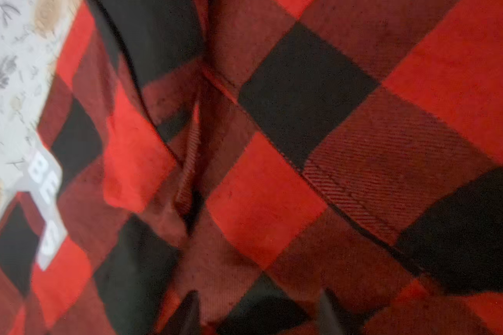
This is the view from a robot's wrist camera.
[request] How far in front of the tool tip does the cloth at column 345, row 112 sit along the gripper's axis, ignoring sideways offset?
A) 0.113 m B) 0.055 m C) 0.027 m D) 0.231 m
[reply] C) 0.027 m
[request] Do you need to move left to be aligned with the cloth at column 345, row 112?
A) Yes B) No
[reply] B) No
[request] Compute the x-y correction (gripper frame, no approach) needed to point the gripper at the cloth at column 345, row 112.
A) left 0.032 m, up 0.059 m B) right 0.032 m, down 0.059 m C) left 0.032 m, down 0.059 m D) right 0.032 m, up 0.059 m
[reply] D) right 0.032 m, up 0.059 m
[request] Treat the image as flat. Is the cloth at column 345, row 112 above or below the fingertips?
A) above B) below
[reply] A) above
